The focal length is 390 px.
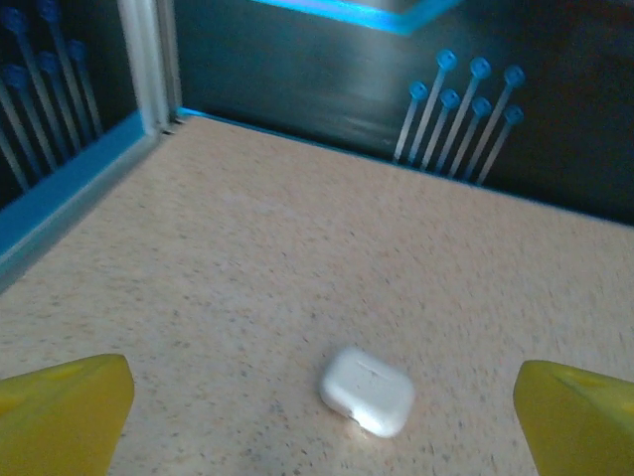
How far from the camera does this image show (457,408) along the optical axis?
0.27 meters

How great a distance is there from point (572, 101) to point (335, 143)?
10.68 inches

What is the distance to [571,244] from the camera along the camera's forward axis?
41.7 centimetres

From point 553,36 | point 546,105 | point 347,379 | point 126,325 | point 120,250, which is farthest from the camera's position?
point 546,105

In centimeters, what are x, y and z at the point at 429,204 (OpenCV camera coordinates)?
(12.6, -3.8, 43.3)

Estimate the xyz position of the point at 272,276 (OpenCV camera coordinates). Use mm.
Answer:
(-37, 33, 326)

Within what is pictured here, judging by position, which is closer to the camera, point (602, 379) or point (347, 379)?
point (602, 379)

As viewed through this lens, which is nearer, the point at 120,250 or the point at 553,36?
the point at 120,250

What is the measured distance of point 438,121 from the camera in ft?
1.51

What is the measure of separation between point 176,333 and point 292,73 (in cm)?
33.4

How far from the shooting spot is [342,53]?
43.6cm

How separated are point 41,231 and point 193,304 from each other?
18.7cm

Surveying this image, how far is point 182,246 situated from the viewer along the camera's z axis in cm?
33.6

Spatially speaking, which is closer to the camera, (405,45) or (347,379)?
(347,379)

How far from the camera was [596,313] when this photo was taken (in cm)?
35.0

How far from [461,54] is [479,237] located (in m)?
0.20

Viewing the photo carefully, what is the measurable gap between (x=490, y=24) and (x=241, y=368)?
39.8 centimetres

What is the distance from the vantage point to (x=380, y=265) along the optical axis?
1.158 feet

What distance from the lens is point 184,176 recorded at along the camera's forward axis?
405mm

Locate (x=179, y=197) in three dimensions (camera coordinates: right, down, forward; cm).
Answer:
(-13.6, -4.0, 38.1)

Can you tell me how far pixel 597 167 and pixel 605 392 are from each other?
0.48m

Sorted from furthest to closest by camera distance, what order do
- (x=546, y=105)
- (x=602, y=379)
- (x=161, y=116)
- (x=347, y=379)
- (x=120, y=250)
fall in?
(x=161, y=116) → (x=546, y=105) → (x=120, y=250) → (x=347, y=379) → (x=602, y=379)

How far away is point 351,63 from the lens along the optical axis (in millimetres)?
440
